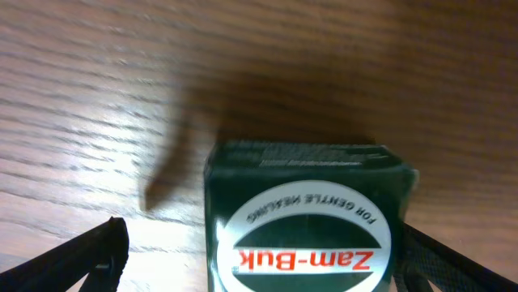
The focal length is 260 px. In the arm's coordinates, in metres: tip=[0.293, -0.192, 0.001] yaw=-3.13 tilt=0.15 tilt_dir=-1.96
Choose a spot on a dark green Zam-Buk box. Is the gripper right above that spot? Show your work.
Dark green Zam-Buk box: pixel (306, 201)
Where the gripper would land: (256, 241)
Offset right in the image ≈ 0.014 m
Offset up in the image ≈ 0.023 m
Image right, in the arm's axes = (cos(yaw), sin(yaw)) = (cos(-3.13), sin(-3.13)) = (-1.000, -0.012)
Image up, in the arm's axes = (-sin(yaw), cos(yaw)) = (0.012, -1.000)
Move = offset right * image right + offset up * image up = 0.014 * (-1.000, -0.012) + 0.023 * (0.012, -1.000) = (-0.014, -0.023) m
New position = tip + move = (0.293, -0.192) + (-0.014, -0.023) = (0.279, -0.215) m
Distance to move = sqrt((-0.014)^2 + (-0.023)^2) = 0.027 m
Lined up (within 0.02 m)? 0.027 >= 0.02, so no
